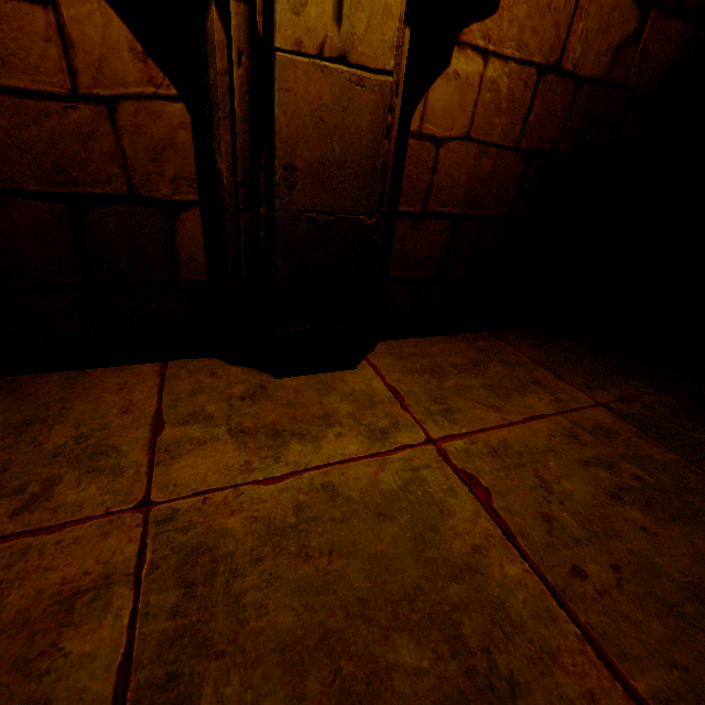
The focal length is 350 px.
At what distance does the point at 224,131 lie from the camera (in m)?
1.39

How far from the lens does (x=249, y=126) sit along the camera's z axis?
1.39 metres

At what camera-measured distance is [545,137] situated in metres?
2.05

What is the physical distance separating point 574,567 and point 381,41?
191 centimetres

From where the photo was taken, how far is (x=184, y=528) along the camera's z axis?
42.7 inches

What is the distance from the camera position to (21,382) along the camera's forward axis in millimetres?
1609

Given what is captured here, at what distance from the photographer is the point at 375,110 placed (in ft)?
4.57

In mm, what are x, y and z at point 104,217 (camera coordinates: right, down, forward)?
(-1035, -562, 1469)

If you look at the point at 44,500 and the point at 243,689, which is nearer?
the point at 243,689

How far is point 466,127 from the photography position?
1.86 meters

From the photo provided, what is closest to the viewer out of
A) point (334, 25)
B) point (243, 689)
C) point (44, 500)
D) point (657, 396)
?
point (243, 689)

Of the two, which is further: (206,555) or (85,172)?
(85,172)

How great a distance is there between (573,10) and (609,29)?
289 mm

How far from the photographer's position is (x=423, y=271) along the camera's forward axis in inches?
86.6

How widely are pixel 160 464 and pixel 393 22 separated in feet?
5.95

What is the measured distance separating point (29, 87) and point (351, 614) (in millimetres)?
1987

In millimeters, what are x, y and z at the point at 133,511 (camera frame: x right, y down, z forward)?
(-692, 504, 1115)

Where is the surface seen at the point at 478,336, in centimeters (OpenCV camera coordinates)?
(92, -12, 257)

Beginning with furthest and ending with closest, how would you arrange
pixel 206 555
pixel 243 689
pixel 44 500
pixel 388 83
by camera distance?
pixel 388 83 → pixel 44 500 → pixel 206 555 → pixel 243 689

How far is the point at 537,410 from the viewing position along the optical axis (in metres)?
1.82

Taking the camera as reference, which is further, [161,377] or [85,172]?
[161,377]

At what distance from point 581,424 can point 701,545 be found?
62cm

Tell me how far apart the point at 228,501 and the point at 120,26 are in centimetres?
170
